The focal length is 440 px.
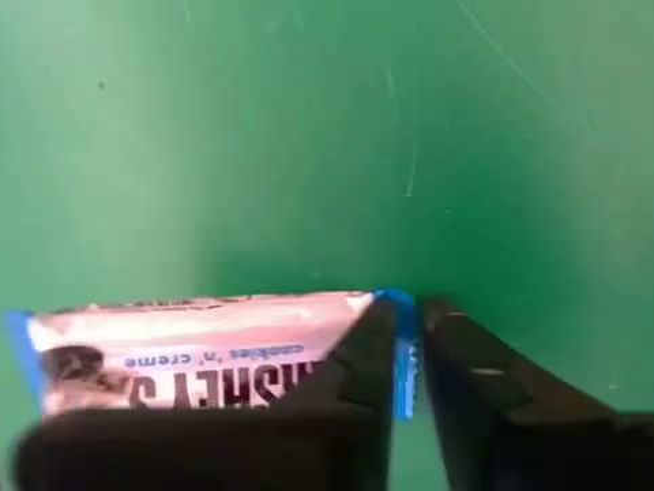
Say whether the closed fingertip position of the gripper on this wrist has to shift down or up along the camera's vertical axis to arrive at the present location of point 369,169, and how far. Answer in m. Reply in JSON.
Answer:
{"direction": "up", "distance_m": 0.036}

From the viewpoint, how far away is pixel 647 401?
97mm

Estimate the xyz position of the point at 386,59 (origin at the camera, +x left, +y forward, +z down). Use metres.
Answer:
(-0.014, 0.098, -0.042)

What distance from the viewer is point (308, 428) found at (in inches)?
1.36

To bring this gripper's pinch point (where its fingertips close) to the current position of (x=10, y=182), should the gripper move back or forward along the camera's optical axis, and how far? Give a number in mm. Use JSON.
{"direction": "forward", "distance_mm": 26}

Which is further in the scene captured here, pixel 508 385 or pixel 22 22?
pixel 22 22

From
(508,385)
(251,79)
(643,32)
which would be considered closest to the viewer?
(508,385)

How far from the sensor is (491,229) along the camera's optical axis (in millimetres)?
99

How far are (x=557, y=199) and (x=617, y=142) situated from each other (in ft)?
0.054

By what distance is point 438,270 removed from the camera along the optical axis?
0.343 ft

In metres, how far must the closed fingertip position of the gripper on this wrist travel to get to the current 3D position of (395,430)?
0.032

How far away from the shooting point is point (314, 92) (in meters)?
0.103

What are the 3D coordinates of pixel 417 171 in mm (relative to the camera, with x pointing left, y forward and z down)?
(-21, 102, -17)

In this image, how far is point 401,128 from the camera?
3.98 inches

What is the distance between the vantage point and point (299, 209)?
0.110m

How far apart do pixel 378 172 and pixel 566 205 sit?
0.141 ft

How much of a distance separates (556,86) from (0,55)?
141 millimetres

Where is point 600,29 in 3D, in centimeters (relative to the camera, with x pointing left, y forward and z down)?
(-5.5, 8.4, -4.4)

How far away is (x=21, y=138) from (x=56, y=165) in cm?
1.3

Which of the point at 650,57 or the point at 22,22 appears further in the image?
the point at 22,22

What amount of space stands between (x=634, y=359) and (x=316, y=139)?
3.54 inches

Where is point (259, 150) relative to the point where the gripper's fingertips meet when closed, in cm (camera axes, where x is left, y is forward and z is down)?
(3.7, 0.1, -4.1)

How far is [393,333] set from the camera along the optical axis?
8.2cm

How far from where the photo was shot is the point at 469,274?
0.102m

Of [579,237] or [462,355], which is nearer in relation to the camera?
[462,355]

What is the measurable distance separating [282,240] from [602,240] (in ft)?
0.246

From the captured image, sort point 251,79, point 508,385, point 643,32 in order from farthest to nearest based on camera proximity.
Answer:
point 251,79
point 643,32
point 508,385
